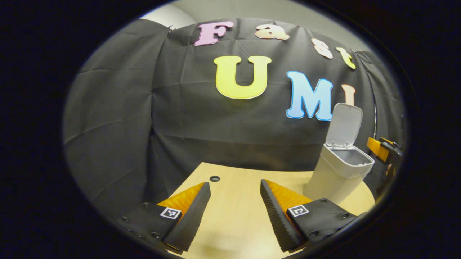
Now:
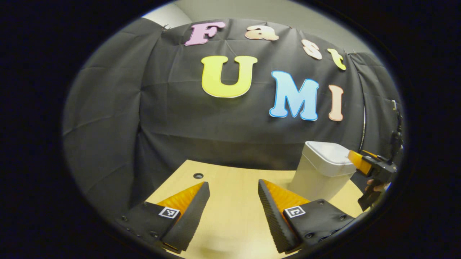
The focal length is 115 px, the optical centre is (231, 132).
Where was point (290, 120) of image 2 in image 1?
[306, 121]
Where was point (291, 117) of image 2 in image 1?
[307, 117]
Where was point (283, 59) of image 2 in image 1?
[296, 58]
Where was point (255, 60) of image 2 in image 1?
[269, 60]
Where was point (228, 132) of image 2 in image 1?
[245, 134]
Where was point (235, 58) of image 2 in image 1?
[249, 58]
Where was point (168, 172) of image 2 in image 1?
[183, 175]
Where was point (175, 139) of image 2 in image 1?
[190, 142]
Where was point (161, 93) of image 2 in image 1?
[173, 95]
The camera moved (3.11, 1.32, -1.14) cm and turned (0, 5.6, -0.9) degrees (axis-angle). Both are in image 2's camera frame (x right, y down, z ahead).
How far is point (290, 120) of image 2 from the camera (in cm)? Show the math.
In image 1: (306, 121)
Lens distortion: too large to triangulate
Depth: about 60.8 cm
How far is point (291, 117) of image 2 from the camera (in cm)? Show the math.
In image 1: (307, 117)
Lens distortion: too large to triangulate
Depth: about 60.4 cm
